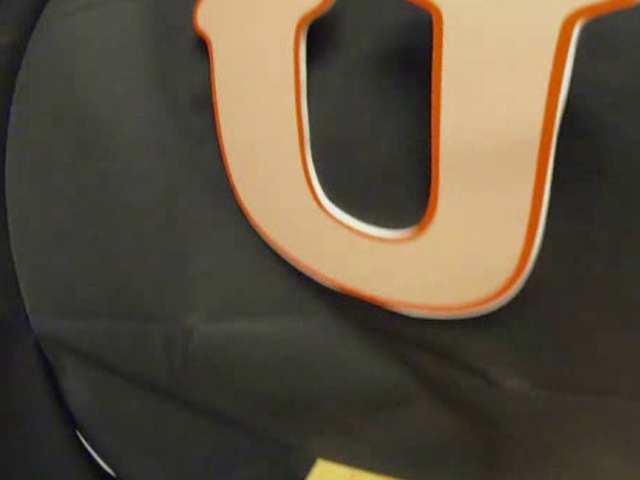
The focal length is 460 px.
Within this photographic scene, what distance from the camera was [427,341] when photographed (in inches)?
13.78

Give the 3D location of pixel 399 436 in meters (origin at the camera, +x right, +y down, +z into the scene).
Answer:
(0.069, 0.228, 0.427)

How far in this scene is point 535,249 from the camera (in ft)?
0.881

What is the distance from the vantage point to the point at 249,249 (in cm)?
40.8

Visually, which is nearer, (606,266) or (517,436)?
(606,266)

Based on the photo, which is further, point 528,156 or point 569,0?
point 528,156

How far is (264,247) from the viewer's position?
397 mm

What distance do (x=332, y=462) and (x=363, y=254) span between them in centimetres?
33.3

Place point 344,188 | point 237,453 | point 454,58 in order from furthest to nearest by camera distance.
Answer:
point 237,453
point 344,188
point 454,58

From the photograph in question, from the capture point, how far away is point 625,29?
0.191 m

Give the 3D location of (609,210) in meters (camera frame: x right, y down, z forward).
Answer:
(0.173, -0.026, 0.236)

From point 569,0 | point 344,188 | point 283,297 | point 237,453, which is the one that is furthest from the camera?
point 237,453

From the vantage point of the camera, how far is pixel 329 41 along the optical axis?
300 mm

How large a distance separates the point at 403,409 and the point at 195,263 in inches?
10.30

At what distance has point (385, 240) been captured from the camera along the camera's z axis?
1.089ft

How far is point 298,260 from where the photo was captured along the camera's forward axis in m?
0.381

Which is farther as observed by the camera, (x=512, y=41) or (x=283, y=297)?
(x=283, y=297)

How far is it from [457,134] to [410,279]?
127 millimetres

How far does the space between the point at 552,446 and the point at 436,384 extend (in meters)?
0.139

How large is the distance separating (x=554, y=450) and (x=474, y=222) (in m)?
0.277

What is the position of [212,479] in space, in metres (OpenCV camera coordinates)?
(-0.226, 0.409, 0.657)

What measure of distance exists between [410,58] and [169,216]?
28.1 cm

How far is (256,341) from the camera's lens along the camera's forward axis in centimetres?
45.0
